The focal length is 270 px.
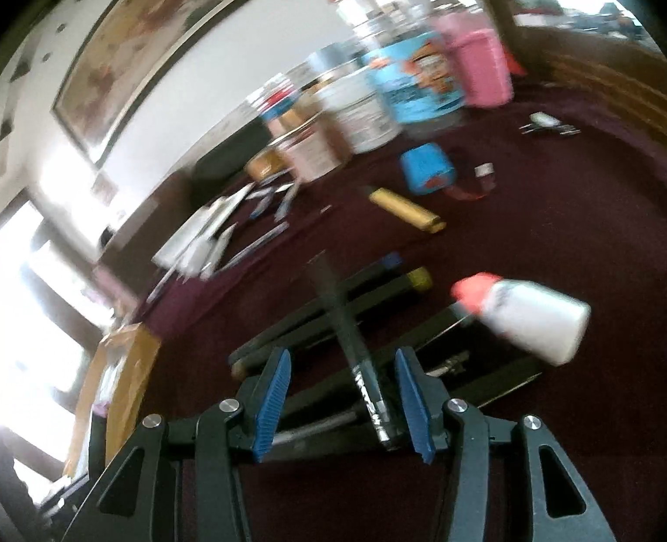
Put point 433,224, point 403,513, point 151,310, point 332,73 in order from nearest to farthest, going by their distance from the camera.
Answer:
point 403,513
point 433,224
point 332,73
point 151,310

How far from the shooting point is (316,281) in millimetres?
218

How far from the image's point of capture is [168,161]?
5.380 ft

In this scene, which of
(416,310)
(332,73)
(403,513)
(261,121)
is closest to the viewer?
(403,513)

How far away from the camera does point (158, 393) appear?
0.783 feet

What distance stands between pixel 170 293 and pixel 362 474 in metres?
0.434

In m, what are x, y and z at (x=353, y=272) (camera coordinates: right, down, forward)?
(0.015, 0.001, 0.202)

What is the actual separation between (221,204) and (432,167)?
0.491 m

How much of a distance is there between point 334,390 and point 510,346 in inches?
3.65

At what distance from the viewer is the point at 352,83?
28.4cm

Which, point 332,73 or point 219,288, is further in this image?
point 332,73

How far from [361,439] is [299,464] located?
4.8 centimetres

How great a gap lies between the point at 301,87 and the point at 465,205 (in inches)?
61.62

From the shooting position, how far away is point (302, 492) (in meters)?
0.108

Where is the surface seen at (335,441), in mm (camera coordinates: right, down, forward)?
(1, 81, 109)

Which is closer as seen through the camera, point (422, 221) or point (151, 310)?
point (422, 221)

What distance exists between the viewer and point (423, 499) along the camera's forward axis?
0.081 metres

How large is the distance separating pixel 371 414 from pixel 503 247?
12.6 centimetres

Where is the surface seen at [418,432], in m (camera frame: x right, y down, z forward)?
(0.027, 0.051, 0.071)

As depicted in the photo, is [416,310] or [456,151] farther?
[456,151]

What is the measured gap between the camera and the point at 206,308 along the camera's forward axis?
29.3 centimetres

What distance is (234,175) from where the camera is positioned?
1.481 metres

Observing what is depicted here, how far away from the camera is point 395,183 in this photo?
253mm
